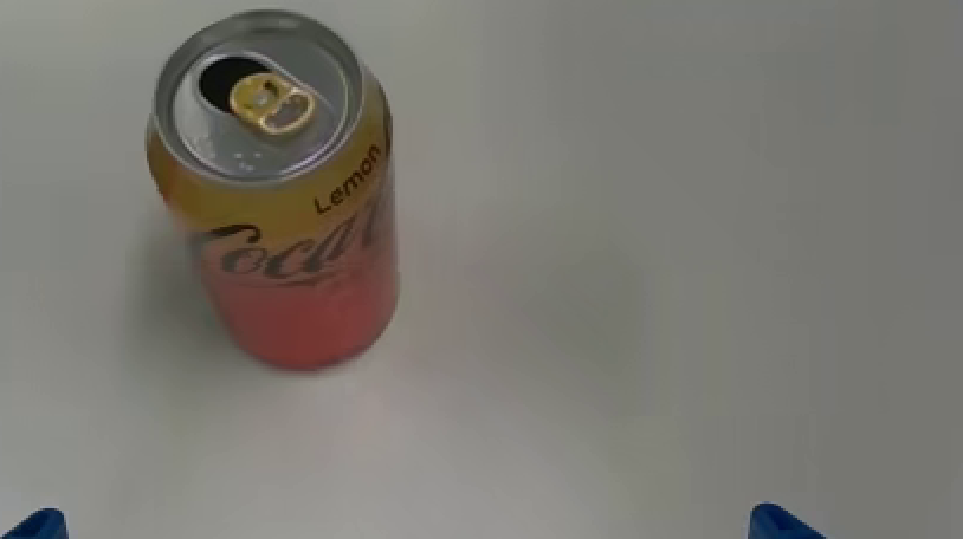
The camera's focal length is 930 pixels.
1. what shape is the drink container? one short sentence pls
It's a cylinder that narrows slightly at the top.
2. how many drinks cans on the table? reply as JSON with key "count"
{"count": 1}
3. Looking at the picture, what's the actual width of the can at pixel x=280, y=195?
61 millimetres
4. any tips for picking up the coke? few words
Grip sides gently, keep upright
